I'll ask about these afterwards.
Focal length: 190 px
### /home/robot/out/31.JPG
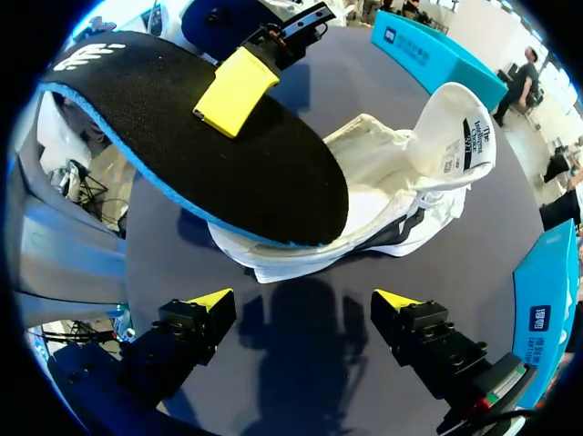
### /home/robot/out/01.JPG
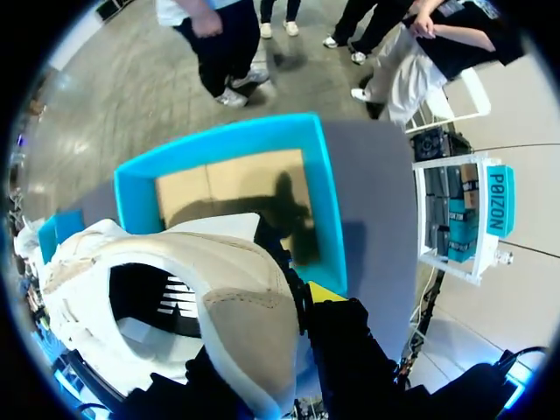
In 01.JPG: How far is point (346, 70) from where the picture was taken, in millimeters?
1129 millimeters
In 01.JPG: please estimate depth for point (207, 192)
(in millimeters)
370 millimeters
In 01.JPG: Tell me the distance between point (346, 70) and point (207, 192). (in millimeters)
1519 millimeters
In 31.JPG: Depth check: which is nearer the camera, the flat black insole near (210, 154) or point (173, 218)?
The flat black insole near (210, 154)
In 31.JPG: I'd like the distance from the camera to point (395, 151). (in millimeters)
130 millimeters
